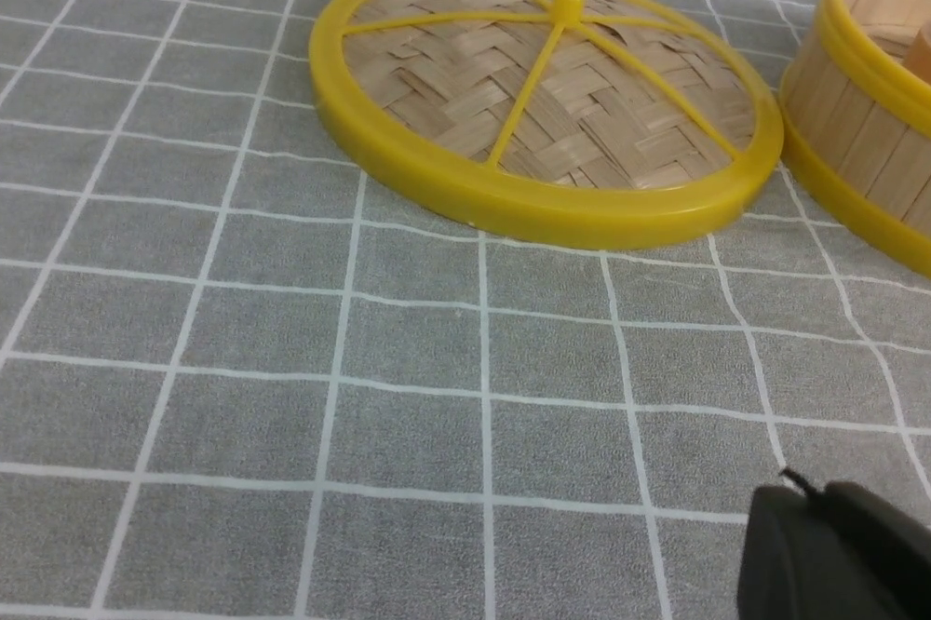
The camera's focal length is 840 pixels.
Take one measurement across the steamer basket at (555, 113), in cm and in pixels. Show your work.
Real span ≈ 20.5 cm
Edges: (322, 119), (780, 119)
Span in the image = 780 - 322 = 458 px
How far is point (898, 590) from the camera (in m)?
0.091
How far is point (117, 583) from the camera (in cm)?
20.2
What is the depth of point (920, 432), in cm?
28.2
